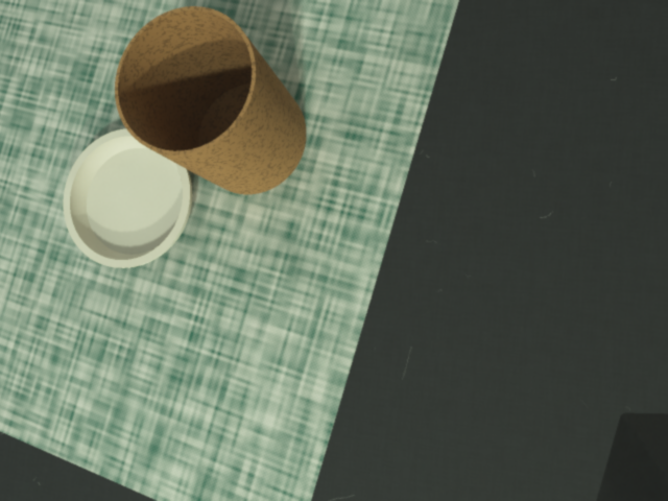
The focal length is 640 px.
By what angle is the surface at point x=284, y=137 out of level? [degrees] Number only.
90
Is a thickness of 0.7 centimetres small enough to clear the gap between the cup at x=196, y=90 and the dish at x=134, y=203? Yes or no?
no
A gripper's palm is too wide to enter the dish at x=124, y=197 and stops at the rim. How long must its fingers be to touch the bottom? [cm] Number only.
1.0
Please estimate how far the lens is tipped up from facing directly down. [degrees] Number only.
13
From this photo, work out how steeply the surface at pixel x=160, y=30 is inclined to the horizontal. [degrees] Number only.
90
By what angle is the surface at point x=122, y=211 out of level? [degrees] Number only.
0
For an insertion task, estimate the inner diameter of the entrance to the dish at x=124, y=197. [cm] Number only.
6.7
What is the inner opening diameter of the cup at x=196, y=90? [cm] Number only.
5.8
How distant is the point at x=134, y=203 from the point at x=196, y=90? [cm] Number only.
7.1
